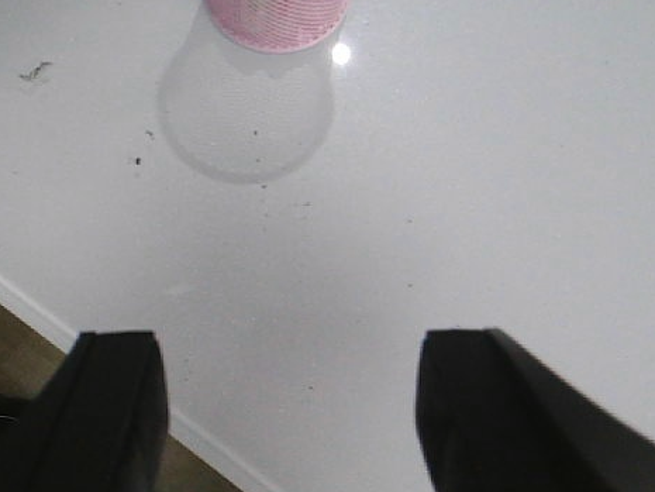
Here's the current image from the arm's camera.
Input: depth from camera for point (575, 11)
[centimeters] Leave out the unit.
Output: 40
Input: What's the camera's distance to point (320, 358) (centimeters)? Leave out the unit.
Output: 33
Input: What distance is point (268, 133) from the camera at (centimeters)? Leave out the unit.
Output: 36
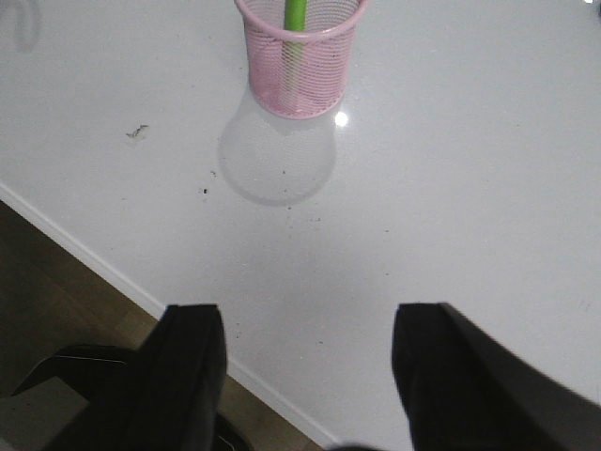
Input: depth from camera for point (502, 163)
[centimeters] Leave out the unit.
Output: 37
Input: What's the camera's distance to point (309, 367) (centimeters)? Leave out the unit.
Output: 31
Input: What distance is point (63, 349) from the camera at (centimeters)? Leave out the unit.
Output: 102
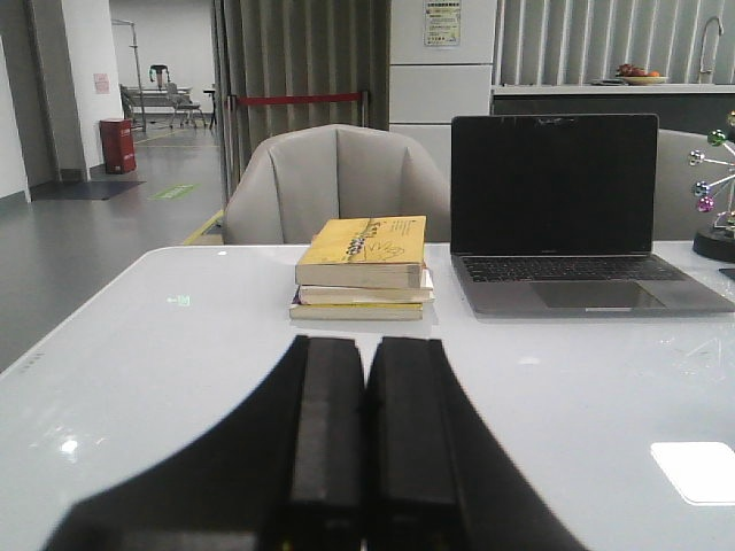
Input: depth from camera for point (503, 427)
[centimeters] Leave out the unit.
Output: 45
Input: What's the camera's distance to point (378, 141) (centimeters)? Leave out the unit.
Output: 122
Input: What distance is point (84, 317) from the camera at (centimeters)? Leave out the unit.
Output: 68
